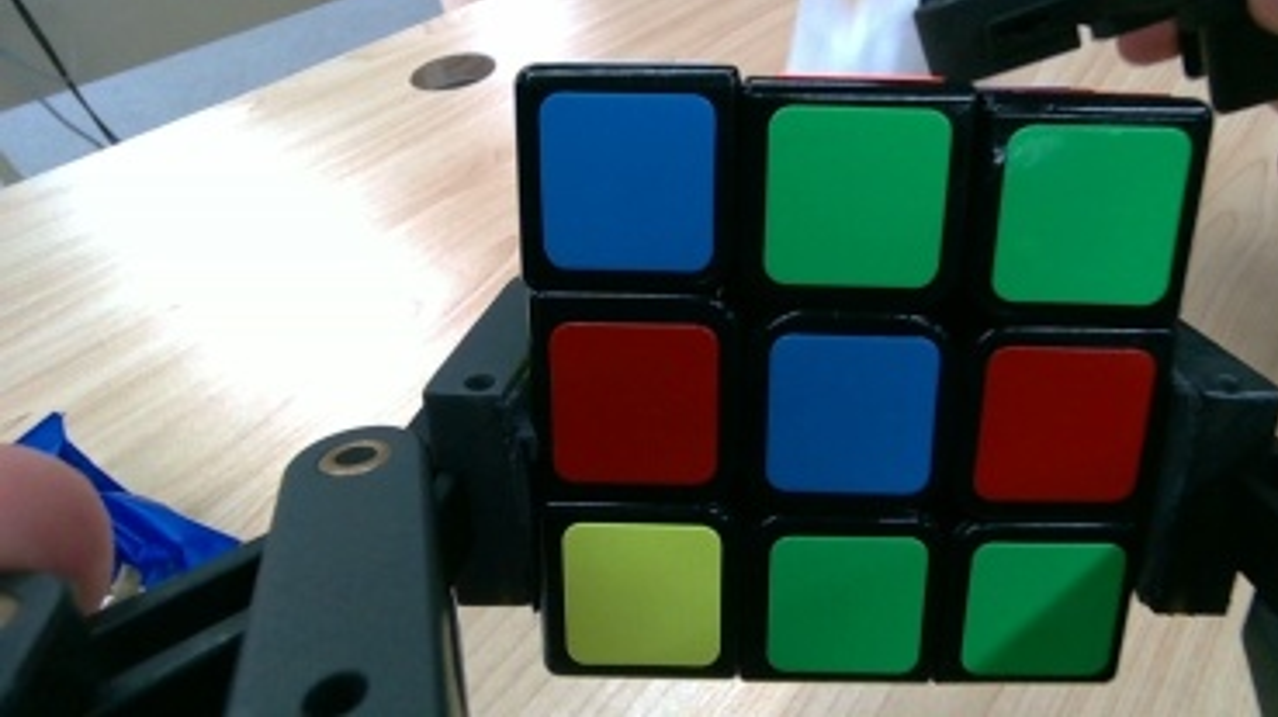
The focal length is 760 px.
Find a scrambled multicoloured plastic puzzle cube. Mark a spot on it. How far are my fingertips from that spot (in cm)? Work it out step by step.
Where the fingertips would meet: at (800, 314), depth ≈ 11.2 cm
Scrambled multicoloured plastic puzzle cube: at (853, 268), depth ≈ 7.1 cm
Ahead = object depth − fingertip depth = 7.1 − 11.2 = -4.1 cm
Right of the fingertips ≈ 0.2 cm
Down from the fingertips ≈ -0.5 cm
Total distance = √(ahead² + right² + down²) = √((-4.1)² + 0.2² + (-0.5)²) = 4.1 cm
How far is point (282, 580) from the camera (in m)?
0.055
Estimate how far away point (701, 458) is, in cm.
7.6
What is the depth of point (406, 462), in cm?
6.9
